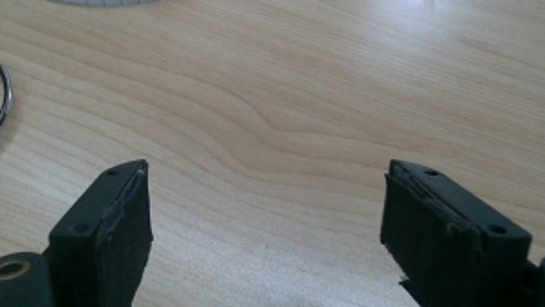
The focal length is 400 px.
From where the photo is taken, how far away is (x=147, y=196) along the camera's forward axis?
0.305ft

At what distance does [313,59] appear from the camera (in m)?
0.215

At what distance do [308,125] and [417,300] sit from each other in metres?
0.112

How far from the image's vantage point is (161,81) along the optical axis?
0.196 metres

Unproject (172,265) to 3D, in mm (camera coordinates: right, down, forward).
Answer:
(-37, 42, 143)

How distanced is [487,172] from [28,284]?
0.598ft

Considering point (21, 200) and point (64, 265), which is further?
point (21, 200)

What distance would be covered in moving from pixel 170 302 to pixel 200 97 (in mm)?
97

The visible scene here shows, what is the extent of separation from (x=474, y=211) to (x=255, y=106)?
12.8 centimetres

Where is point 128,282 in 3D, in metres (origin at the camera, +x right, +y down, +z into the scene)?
(-0.029, 0.026, 0.078)

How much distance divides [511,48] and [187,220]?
20.3 cm

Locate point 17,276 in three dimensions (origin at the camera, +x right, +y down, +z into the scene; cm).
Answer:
(-4.1, 2.0, 5.9)

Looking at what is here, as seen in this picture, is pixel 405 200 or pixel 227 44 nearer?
pixel 405 200

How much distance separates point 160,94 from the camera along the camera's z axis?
0.626ft

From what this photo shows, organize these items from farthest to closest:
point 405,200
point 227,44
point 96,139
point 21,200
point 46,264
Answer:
point 227,44, point 96,139, point 21,200, point 405,200, point 46,264

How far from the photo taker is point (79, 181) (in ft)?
0.520

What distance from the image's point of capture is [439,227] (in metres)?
0.079

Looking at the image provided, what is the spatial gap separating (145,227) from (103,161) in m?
0.087

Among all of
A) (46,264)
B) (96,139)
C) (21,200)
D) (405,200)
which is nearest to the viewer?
(46,264)

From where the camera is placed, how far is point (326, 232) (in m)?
0.158

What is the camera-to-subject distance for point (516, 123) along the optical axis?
0.202m

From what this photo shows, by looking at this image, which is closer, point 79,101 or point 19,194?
point 19,194

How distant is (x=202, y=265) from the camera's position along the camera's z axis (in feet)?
0.473
